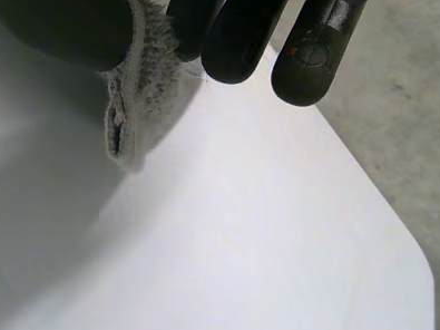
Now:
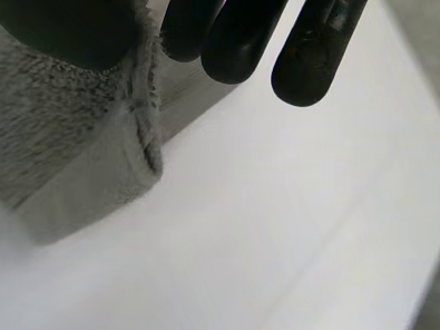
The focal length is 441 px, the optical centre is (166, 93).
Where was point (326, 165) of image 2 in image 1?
[305, 298]
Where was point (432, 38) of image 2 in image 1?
[363, 132]
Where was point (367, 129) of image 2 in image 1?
[331, 242]
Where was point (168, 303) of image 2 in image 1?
out of view
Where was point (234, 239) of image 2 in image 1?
out of view
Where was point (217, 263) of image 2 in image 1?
out of view
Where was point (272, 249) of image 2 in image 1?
out of view
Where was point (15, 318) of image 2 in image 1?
out of view
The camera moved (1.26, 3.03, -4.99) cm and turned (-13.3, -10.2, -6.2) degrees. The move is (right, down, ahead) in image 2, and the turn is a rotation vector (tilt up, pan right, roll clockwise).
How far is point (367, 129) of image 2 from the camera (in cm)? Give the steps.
Match in image 1: (331, 242)
Lens distortion: small
Without the rotation = (331, 242) rotated by (13.3, 10.2, 6.2) degrees = (403, 163)
Parallax in x = 403 - 367 = 36 px
Pixels from centre = 403 - 166 = 237 px
Depth = (focal length * move right - pixels from centre * move ahead) / parallax = (441 * 1.26 - 237 * (-4.99)) / 36 = (555.66 - (-1182.63)) / 36 = 1738.29 / 36 = 48.3 cm
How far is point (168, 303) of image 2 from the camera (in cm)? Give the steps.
Match in image 1: out of view, so can't triangulate
Depth ~ 27.7 cm
